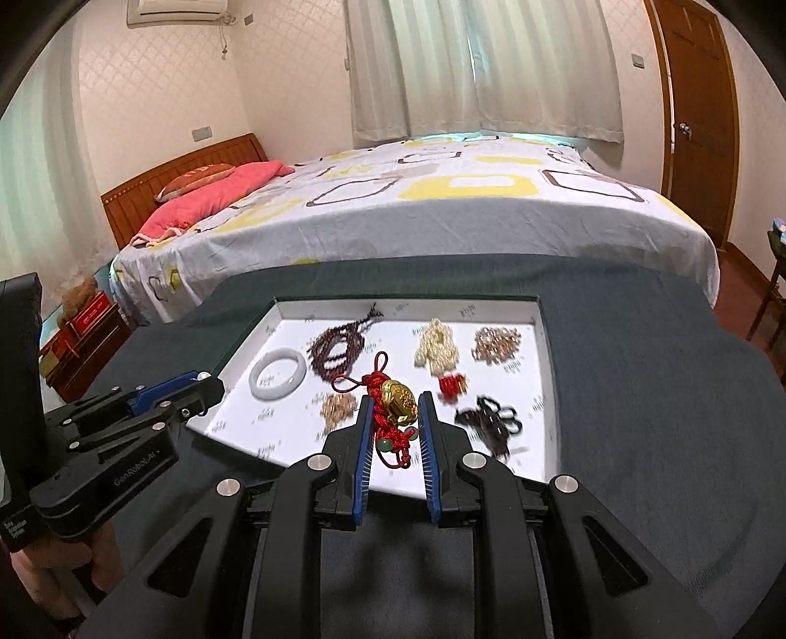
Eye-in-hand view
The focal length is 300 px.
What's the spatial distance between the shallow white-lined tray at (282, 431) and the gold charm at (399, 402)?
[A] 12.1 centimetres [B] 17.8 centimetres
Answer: B
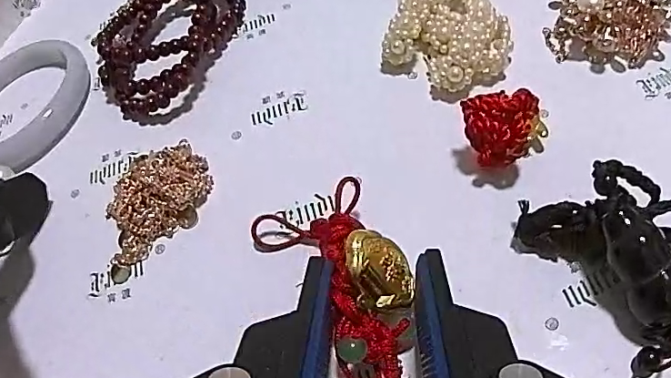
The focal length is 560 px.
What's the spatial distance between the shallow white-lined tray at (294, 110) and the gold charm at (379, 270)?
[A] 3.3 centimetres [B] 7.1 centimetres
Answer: B
